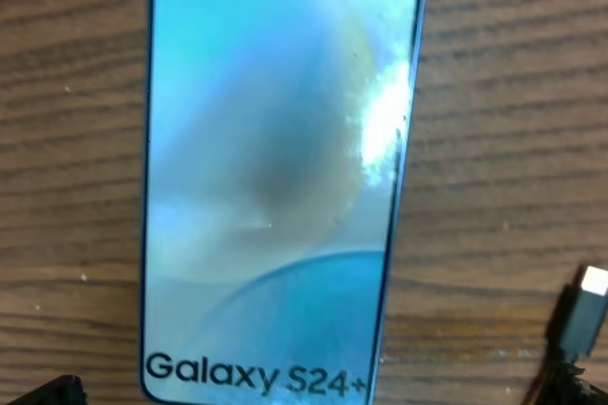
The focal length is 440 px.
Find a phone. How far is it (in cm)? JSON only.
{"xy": [282, 75], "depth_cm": 12.0}
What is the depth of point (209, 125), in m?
0.123
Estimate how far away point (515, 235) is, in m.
0.137
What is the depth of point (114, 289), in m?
0.142
